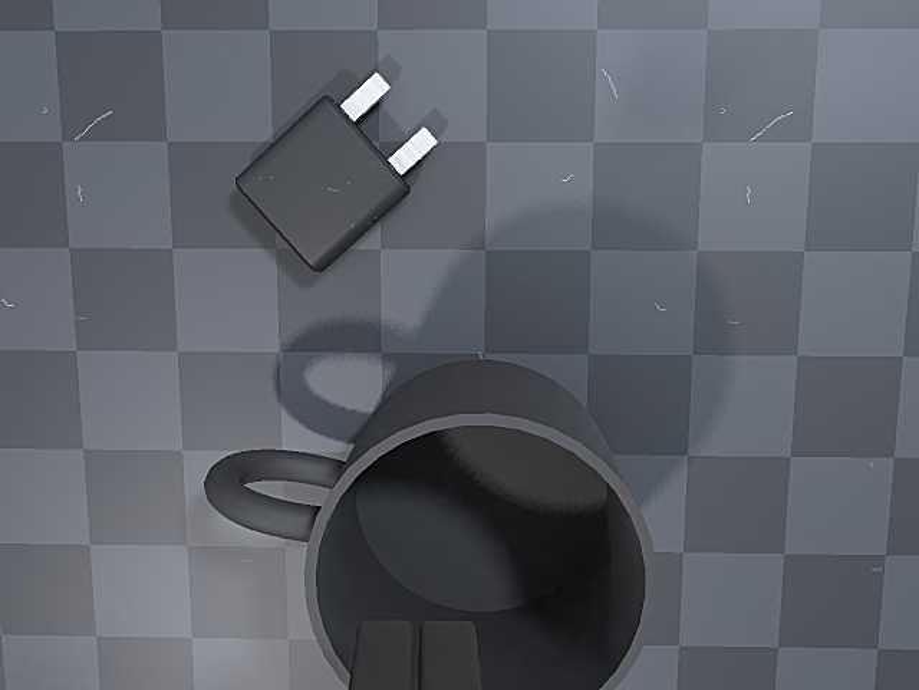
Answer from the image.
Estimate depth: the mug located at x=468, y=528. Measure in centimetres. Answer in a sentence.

The depth of the mug located at x=468, y=528 is 29.9 centimetres.

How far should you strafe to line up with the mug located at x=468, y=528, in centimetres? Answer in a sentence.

The lateral move that lines the hand up with the mug located at x=468, y=528 is 1.6 centimetres to the right.

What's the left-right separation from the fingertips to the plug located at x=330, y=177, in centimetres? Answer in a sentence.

Lining my fingers up with the plug located at x=330, y=177 takes a sideways move of 2.7 centimetres to the left.

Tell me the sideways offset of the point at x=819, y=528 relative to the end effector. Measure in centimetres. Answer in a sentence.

The side offset from the fingertips to the point at x=819, y=528 works out to 13.6 centimetres to the right.

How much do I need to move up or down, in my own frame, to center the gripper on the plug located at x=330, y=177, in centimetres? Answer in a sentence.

Relative to where the jaws point in the wrist view, the plug located at x=330, y=177 is 8.0 centimetres up.

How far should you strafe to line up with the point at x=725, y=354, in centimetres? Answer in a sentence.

Seen from the wrist camera, the point at x=725, y=354 is offset from the fingertips by 10.2 centimetres to the right.

